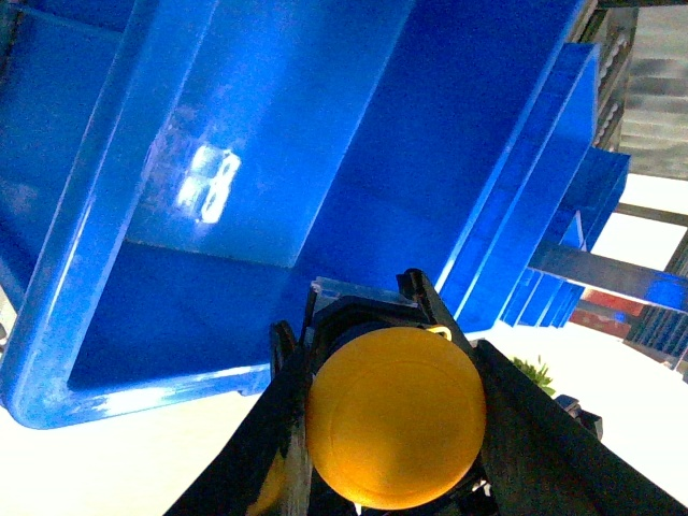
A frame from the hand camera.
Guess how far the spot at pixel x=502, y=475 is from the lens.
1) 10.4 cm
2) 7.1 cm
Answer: 2
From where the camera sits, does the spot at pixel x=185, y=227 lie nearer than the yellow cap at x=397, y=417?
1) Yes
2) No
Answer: 2
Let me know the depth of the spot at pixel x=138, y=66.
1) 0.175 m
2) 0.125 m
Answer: 2
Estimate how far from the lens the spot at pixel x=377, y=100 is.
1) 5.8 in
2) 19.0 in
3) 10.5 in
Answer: 2
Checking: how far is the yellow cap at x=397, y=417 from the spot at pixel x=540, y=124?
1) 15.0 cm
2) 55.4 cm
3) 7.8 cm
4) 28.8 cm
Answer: 2
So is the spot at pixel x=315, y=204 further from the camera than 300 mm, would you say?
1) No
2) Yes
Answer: 2
